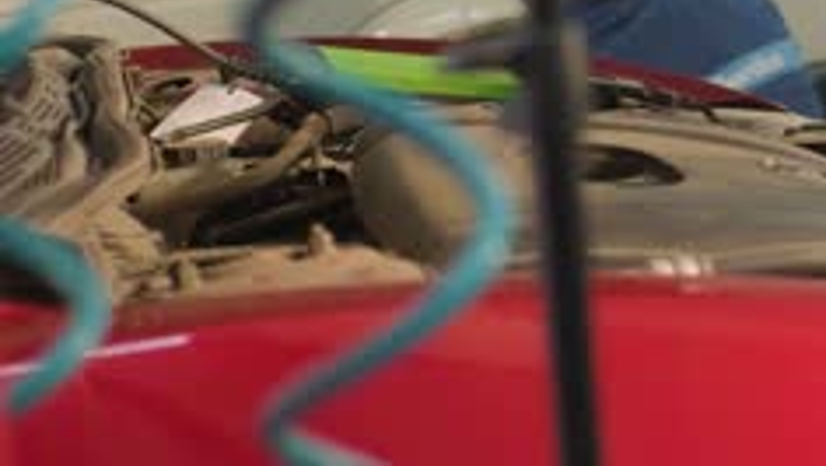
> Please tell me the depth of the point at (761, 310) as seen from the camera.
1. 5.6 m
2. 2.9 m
2. 2.9 m
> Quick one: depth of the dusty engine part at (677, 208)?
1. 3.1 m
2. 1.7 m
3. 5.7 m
1. 3.1 m
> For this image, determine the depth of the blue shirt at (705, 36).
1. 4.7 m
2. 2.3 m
1. 4.7 m
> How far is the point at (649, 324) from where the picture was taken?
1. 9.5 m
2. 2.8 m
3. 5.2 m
2. 2.8 m
